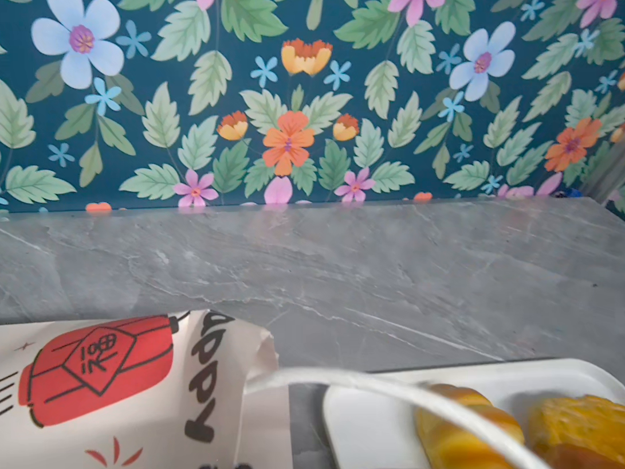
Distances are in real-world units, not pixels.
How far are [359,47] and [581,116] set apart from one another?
1.335 ft

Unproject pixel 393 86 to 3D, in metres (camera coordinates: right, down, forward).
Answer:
(0.094, -0.175, 0.546)

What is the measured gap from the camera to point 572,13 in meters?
0.591

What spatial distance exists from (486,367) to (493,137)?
0.382 metres

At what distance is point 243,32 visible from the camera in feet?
1.409

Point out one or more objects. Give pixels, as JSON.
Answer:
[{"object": "white cord", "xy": [471, 421]}]

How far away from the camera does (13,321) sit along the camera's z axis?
29.5cm

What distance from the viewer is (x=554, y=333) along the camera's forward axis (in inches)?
19.09

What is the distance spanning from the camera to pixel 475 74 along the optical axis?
1.928ft

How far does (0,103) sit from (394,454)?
1.619 feet

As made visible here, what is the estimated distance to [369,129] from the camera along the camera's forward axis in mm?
568

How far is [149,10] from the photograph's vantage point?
379 millimetres

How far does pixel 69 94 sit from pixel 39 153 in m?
0.077

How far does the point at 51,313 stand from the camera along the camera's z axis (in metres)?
0.314

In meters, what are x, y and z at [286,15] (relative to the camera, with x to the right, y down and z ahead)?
(-0.035, -0.221, 0.441)

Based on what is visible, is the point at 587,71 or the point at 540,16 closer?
the point at 540,16

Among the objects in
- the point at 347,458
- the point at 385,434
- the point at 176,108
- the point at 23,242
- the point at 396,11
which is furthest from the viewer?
the point at 396,11

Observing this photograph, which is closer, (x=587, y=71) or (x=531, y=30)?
(x=531, y=30)
